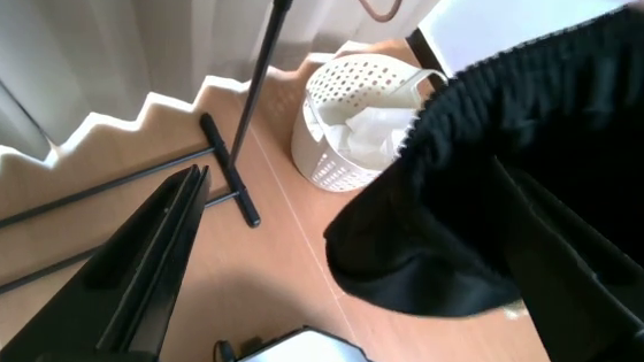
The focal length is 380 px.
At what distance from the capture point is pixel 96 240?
1039mm

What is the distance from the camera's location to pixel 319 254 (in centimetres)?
122.1

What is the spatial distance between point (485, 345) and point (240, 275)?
90.1 cm

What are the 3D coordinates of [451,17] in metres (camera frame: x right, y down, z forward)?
(0.517, -0.654, 1.514)

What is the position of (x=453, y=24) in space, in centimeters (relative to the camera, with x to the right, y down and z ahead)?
(52.9, -62.9, 152.2)

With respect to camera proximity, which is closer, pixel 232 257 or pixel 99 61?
pixel 99 61

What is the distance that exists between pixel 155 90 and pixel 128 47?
0.228 m

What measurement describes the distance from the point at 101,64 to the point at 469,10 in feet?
4.252

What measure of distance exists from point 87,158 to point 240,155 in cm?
45.8

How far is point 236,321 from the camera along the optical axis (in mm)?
1070

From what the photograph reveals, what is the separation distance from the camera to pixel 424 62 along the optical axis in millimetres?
1556

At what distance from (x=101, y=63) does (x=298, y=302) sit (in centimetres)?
83.8

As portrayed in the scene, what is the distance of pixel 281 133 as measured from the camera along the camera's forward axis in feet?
4.437

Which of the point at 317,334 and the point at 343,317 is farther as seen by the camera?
the point at 343,317

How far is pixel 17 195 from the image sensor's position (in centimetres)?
101.4

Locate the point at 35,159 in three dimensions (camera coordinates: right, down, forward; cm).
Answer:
(-82.5, -6.3, 105.4)

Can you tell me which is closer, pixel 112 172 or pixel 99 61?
pixel 99 61

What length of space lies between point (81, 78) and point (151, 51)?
178mm

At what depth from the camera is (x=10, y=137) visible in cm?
92.9

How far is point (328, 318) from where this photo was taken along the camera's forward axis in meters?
1.157

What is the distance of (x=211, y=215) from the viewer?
1165mm
